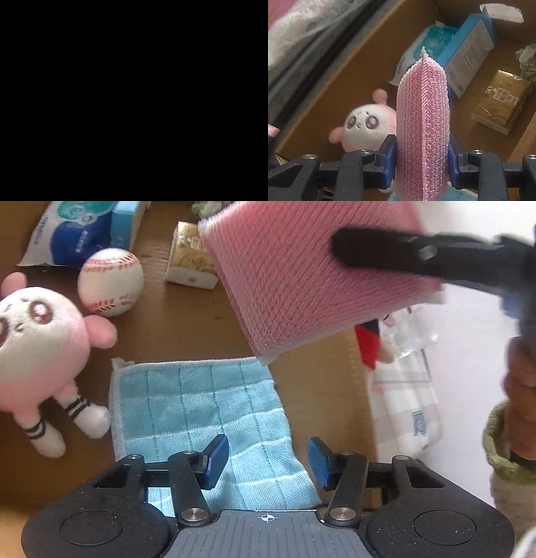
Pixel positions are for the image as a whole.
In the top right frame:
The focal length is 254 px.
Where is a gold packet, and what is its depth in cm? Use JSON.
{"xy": [502, 104], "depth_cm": 29.7}
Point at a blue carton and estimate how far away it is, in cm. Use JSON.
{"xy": [468, 52], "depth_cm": 34.8}
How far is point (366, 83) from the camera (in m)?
0.381
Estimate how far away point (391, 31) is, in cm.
38.7
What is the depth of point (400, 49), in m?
0.407
